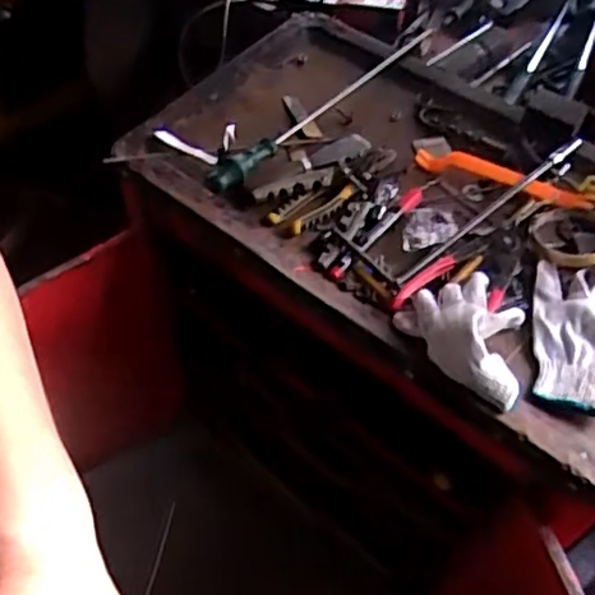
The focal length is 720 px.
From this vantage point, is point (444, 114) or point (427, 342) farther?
point (444, 114)

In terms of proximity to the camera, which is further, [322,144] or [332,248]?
[322,144]

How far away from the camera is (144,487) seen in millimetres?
1253

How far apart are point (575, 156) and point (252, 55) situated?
0.43 metres

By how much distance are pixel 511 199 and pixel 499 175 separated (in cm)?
5.0

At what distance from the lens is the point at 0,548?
279 millimetres

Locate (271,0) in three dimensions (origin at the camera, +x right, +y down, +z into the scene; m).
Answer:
(-0.048, -0.523, 1.292)

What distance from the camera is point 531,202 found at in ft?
2.63

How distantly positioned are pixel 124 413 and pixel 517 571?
65.7 centimetres

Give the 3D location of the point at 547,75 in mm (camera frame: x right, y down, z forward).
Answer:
(373, -332, 1124)

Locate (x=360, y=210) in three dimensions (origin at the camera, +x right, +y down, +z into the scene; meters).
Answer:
(0.068, -0.095, 0.797)

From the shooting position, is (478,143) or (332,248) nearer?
(332,248)

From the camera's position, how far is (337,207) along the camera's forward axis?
808mm

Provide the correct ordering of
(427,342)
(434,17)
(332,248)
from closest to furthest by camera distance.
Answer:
(427,342)
(332,248)
(434,17)

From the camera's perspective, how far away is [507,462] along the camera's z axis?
693 mm

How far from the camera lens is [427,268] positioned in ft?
2.42

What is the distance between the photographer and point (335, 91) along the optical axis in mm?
923

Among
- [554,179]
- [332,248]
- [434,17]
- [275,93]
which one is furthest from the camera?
[434,17]

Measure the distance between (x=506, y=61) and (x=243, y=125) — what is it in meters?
0.51

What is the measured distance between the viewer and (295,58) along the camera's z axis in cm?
95.4

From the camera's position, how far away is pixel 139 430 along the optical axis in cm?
120.3

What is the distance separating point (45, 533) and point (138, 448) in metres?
0.97

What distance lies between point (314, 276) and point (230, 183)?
0.497ft
